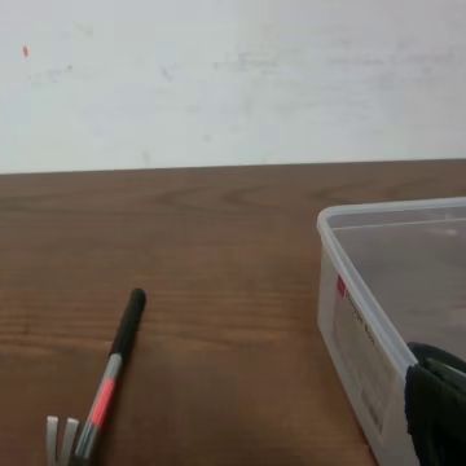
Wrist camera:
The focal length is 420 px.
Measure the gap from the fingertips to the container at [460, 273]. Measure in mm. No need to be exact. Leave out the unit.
344
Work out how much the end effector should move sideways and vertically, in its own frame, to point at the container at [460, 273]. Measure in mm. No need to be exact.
right: 223, down: 115
